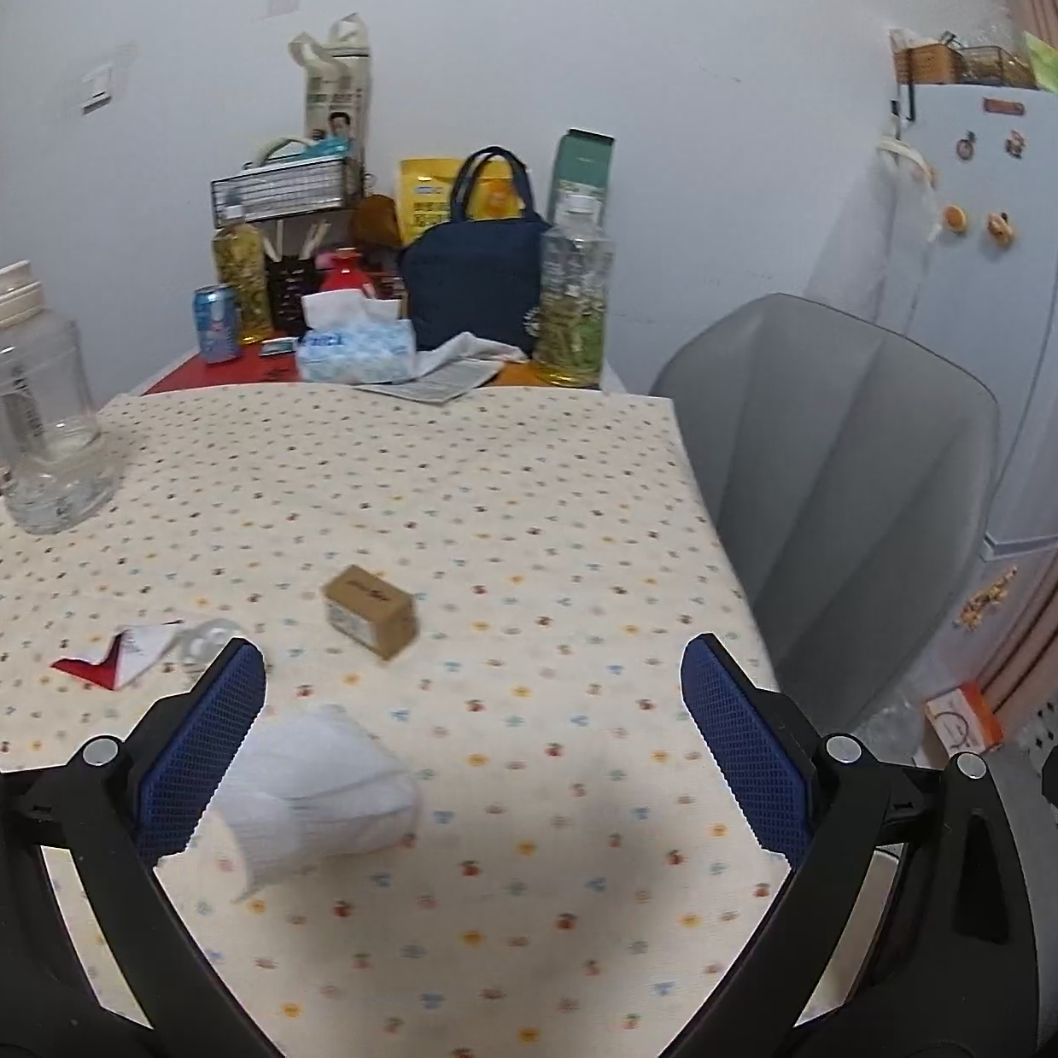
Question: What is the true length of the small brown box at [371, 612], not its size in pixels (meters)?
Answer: 0.057 meters

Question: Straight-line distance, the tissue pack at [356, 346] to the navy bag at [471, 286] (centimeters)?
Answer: 17.8 centimeters

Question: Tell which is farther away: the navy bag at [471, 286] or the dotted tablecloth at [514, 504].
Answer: The navy bag

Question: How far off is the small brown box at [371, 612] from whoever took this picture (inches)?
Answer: 10.4 inches

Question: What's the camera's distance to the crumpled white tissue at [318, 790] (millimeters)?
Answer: 171 millimeters

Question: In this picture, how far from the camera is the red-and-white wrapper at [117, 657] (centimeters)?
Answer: 24.9 centimeters

